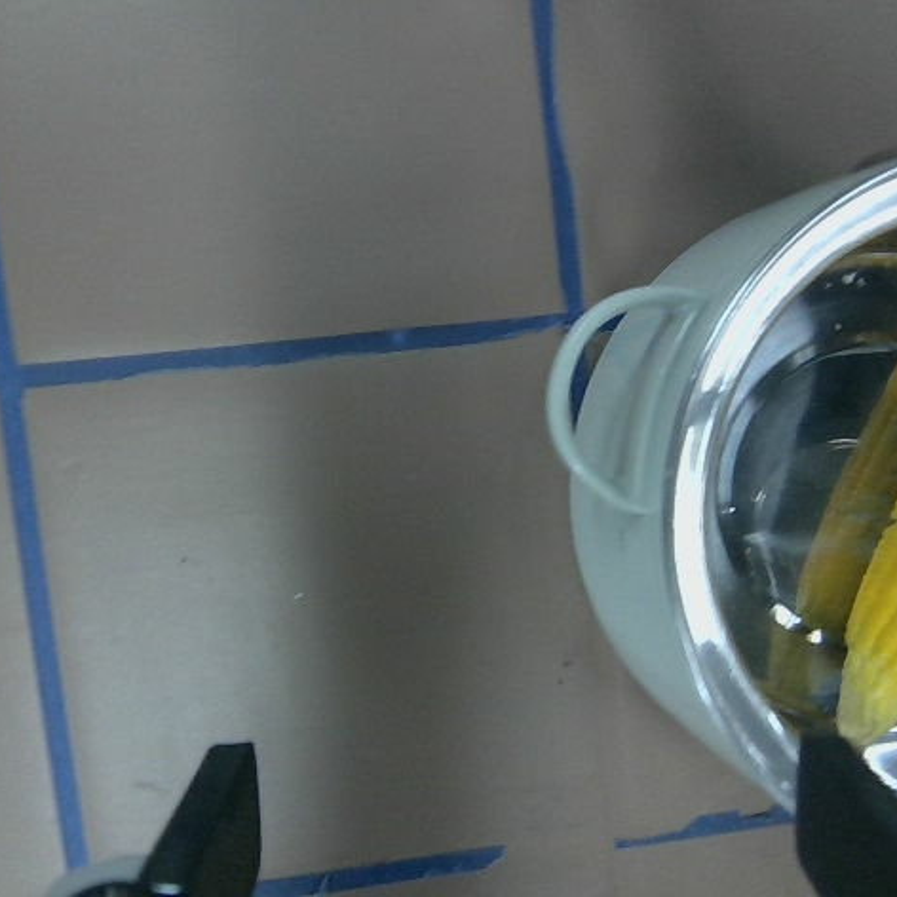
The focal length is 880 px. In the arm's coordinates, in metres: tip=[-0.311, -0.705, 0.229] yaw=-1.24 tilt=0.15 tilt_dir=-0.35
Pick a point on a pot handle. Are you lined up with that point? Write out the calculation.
Pot handle: pixel (671, 299)
Spot straight below the gripper: (435, 577)
Error right in the picture ≈ 0.066 m
Error up in the picture ≈ 0.101 m
Picture right, in the arm's axes = (cos(yaw), sin(yaw)) = (cos(-1.24), sin(-1.24)) = (0.325, -0.946)
Picture up, in the arm's axes = (-sin(yaw), cos(yaw)) = (0.946, 0.325)
Move = error right × picture right + error up × picture up = 0.066 × (0.325, -0.946) + 0.101 × (0.946, 0.325) = (0.117, -0.030) m
New position = tip + move = (-0.311, -0.705) + (0.117, -0.030) = (-0.194, -0.735) m
Distance to move = √(0.117² + (-0.030)²) = 0.121 m
Lined up (within 0.02 m)? 0.121 ≥ 0.02, so no
